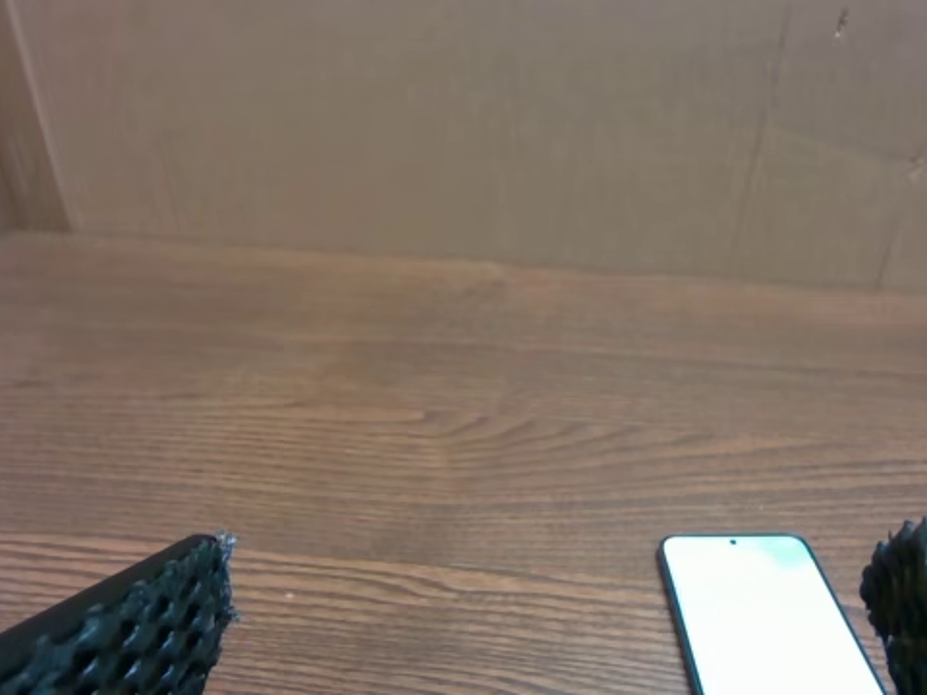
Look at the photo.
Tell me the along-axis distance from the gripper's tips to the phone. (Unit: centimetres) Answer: About 12.0 cm, forward only.
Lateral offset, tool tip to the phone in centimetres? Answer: About 10.5 cm right.
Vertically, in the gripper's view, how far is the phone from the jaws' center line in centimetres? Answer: Just 16.4 cm down.
